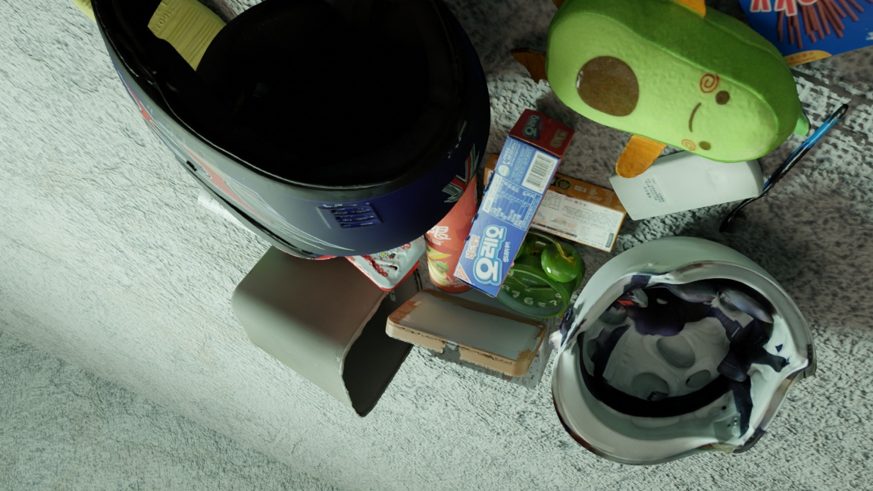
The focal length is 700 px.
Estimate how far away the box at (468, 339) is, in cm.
92.4
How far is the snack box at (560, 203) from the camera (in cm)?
74.8
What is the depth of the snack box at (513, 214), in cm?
70.9
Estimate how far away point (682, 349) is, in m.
0.653
